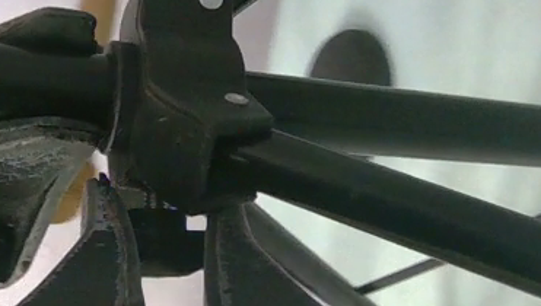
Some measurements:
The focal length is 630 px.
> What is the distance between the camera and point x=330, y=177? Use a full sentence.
The distance from the camera to point x=330, y=177 is 13.0 cm.
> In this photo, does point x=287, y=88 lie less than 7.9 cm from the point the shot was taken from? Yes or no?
no
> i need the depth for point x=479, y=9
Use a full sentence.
Point x=479, y=9 is at a depth of 40.2 cm.
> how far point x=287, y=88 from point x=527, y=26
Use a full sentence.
A string stretched from point x=287, y=88 to point x=527, y=26 would measure 24.9 cm.
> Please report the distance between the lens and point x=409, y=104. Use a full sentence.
The z-distance from the camera to point x=409, y=104 is 17.8 cm.
